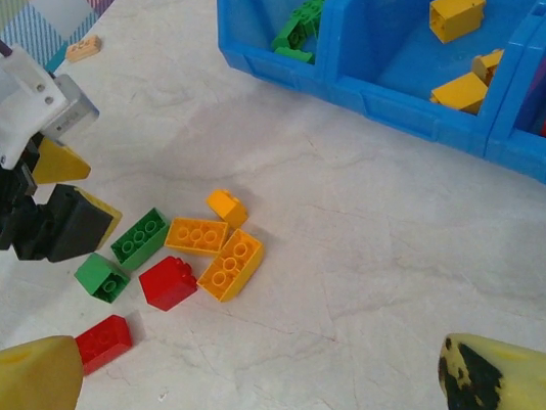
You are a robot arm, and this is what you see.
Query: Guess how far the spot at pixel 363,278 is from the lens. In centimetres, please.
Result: 34.3 centimetres
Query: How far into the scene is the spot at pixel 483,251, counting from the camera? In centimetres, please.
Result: 32.3 centimetres
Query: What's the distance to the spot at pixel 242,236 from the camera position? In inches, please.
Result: 14.9 inches
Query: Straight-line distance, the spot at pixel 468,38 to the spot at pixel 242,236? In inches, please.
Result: 12.1 inches
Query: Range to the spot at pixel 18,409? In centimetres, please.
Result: 6.9 centimetres
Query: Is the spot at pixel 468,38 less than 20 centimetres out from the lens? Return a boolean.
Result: false
